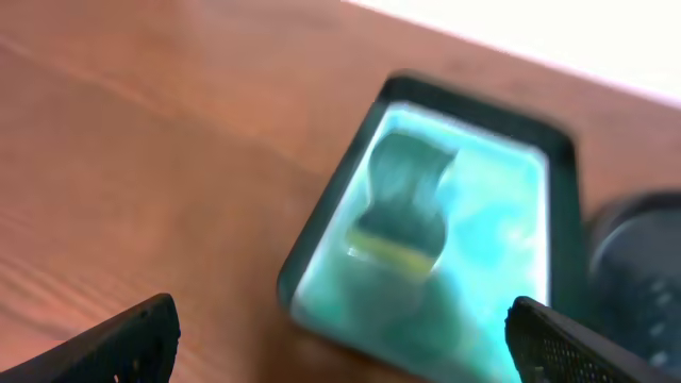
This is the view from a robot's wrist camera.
Find any tray and give the pixel.
(318, 230)
Looking at this photo, what's the depth of the point at (403, 350), in meters?
0.217 m
please estimate depth for the point at (535, 118)
Answer in meters.
0.333 m
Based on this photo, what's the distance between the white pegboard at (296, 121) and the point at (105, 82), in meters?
No white pegboard in view, so I can't say.
